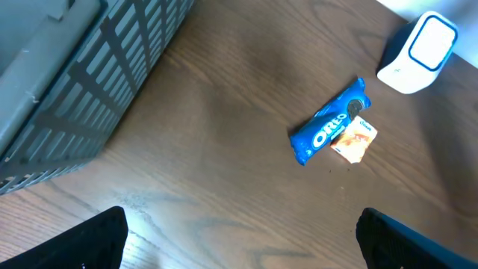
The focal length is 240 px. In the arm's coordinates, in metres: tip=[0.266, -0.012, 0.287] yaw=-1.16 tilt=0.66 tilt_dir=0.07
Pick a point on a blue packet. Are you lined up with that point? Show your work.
Blue packet: pixel (332, 119)
Going straight down, the gripper lands at: (191, 185)
Gap right in the picture ≈ 0.228 m
Gap up in the picture ≈ 0.111 m
Picture right, in the arm's axes = (cos(yaw), sin(yaw)) = (cos(-1.16), sin(-1.16)) = (0.399, -0.917)
Picture up, in the arm's axes = (-sin(yaw), cos(yaw)) = (0.917, 0.399)
Move = gap right * picture right + gap up * picture up = 0.228 * (0.399, -0.917) + 0.111 * (0.917, 0.399) = (0.193, -0.165) m
New position = tip + move = (0.266, -0.012) + (0.193, -0.165) = (0.459, -0.177) m
Length of the move = sqrt(0.193^2 + (-0.165)^2) = 0.254 m
Lined up (within 0.02 m)? 0.254 >= 0.02, so no
